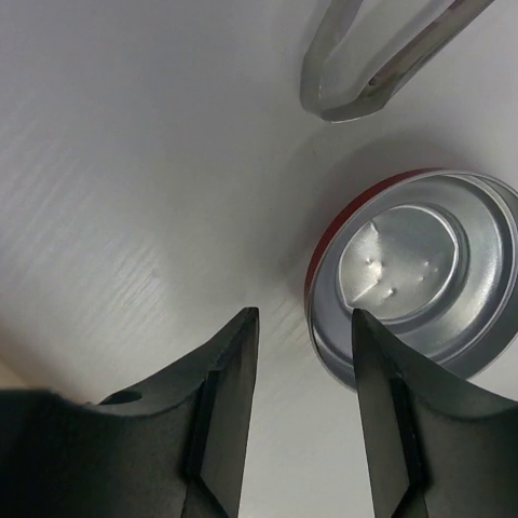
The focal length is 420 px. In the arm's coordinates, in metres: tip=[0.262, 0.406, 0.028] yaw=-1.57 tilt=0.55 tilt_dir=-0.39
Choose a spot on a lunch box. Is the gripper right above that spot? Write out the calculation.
Lunch box: pixel (425, 275)
Where the gripper would land: (295, 301)
Offset right in the image: about 0.054 m
Offset up in the image: about 0.004 m
Image right, in the arm's axes = (cos(yaw), sin(yaw)) = (cos(-1.57), sin(-1.57)) = (0.001, -1.000)
Image up, in the arm's axes = (-sin(yaw), cos(yaw)) = (1.000, 0.001)
Move = offset right * image right + offset up * image up = 0.054 * (0.001, -1.000) + 0.004 * (1.000, 0.001) = (0.004, -0.054) m
New position = tip + move = (0.262, 0.406) + (0.004, -0.054) = (0.266, 0.352) m
Distance to move = sqrt(0.004^2 + (-0.054)^2) = 0.054 m
Lined up (within 0.02 m)? 0.054 >= 0.02, so no
